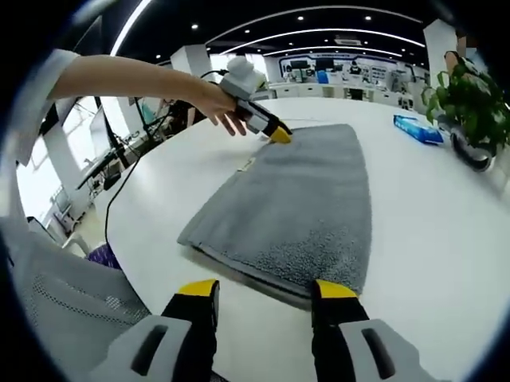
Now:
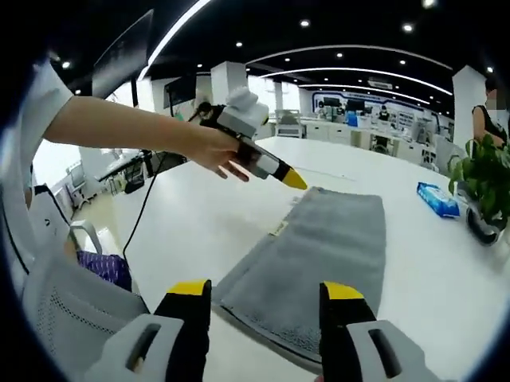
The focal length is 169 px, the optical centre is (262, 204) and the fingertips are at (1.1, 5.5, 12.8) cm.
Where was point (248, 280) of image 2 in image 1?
[218, 214]
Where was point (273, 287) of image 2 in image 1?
[244, 216]
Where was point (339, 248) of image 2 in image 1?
[310, 170]
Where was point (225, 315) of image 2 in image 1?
[193, 255]
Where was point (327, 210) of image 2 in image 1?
[295, 142]
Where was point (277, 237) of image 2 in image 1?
[246, 172]
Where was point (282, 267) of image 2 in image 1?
[253, 196]
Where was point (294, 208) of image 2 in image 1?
[261, 147]
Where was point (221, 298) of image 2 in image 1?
[189, 236]
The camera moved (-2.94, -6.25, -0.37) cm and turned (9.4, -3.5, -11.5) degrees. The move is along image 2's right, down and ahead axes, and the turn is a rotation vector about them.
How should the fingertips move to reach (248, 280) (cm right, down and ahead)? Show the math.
In image 1: (218, 214)
Lens distortion: too large to triangulate
Depth by eye ~ 20.0 cm
Right of the camera ~ -1.7 cm
Down from the camera ~ 9.8 cm
From the fingertips = (right, down, depth) - fingertips = (-1.7, 9.8, 20.0) - (1.1, 5.5, 12.8) = (-2.8, 4.3, 7.2) cm
Is that point where the fingertips would close? no
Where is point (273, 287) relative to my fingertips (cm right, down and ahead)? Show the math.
In image 1: (244, 216)
Lens distortion: too large to triangulate
Depth by eye ~ 19.0 cm
Right of the camera ~ 1.4 cm
Down from the camera ~ 10.3 cm
From the fingertips = (right, down, depth) - fingertips = (1.4, 10.3, 19.0) - (1.1, 5.5, 12.8) = (0.3, 4.8, 6.2) cm
Is that point where the fingertips would close? no
